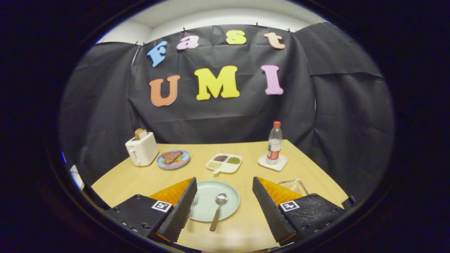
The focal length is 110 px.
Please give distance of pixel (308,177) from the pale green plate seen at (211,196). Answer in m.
0.382 m
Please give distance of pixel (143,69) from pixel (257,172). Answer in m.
1.345 m
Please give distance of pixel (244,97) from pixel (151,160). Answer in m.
0.845 m
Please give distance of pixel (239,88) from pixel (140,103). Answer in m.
0.920 m
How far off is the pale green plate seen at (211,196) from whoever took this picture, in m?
0.298 m
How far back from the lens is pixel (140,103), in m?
0.785 m
